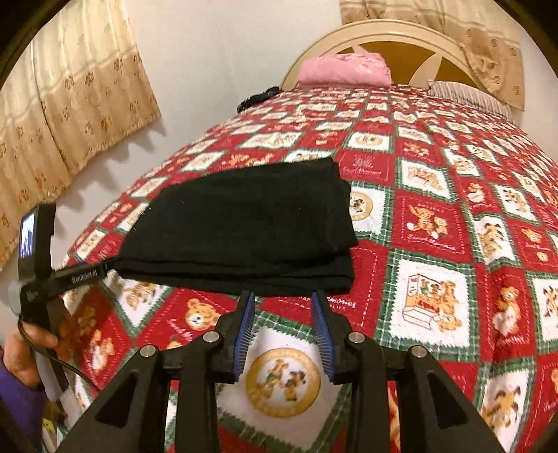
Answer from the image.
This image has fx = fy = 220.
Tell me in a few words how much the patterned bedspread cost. can't tell from the photo
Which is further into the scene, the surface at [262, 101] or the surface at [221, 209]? the surface at [262, 101]
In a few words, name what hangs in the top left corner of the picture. a patterned beige curtain
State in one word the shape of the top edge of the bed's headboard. curved
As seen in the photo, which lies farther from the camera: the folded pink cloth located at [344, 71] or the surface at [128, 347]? the folded pink cloth located at [344, 71]
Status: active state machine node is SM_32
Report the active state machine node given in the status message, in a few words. SM_32
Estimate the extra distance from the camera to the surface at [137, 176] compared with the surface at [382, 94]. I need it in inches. about 15.3 inches
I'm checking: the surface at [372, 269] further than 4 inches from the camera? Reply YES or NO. YES
